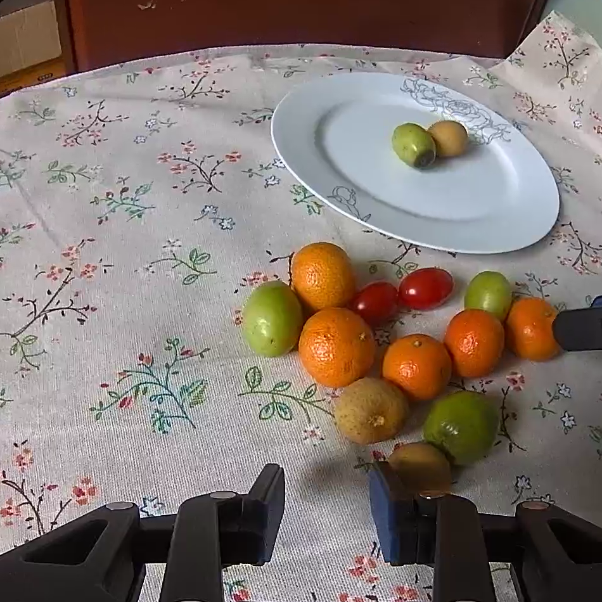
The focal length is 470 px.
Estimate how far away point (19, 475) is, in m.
0.165
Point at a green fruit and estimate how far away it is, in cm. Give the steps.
Pixel: (273, 316)
Edge pixels: (272, 281), (272, 356)
Apparent size = 356 - 281 = 75 px
Physical size: about 3.3 cm
Depth = focal length * physical size / apparent size = 470 * 3.3 / 75 = 20.7 cm
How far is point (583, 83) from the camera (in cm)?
34.7
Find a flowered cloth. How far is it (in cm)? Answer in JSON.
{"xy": [59, 362], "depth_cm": 19.6}
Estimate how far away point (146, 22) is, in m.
0.282
